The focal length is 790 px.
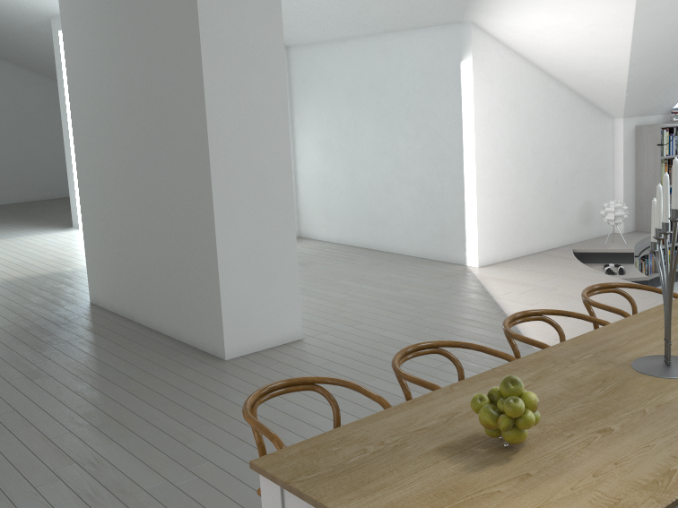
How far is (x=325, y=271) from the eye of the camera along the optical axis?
882 centimetres

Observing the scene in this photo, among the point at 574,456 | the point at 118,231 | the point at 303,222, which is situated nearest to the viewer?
the point at 574,456

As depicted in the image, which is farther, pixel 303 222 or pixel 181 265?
pixel 303 222

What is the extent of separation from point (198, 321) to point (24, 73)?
43.4 ft

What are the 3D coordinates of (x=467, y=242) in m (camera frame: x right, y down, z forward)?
(1.41, -0.13, 8.66)

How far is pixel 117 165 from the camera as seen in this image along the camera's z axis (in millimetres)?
6999

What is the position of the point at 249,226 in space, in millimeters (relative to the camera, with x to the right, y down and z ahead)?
(-666, -210, 5975)

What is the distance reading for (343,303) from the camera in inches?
293

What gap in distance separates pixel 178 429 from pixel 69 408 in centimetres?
92

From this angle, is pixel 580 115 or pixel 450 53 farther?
pixel 580 115

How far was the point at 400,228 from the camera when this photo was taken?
9.50m

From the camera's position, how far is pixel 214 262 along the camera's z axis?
588 cm

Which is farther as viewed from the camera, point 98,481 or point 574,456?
point 98,481

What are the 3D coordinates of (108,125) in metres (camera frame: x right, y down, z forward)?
(-2.03, -1.13, 7.04)

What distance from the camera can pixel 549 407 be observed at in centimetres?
272

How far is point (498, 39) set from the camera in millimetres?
8383

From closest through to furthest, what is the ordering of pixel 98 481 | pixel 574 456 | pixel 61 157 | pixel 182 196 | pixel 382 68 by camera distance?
1. pixel 574 456
2. pixel 98 481
3. pixel 182 196
4. pixel 382 68
5. pixel 61 157

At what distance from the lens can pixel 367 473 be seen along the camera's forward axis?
2.33 m

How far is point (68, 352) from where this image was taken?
6.43m

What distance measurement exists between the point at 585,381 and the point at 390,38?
6845mm

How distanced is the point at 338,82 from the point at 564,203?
3.18 metres

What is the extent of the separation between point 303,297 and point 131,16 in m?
3.01

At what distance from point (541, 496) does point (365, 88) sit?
7.92 metres
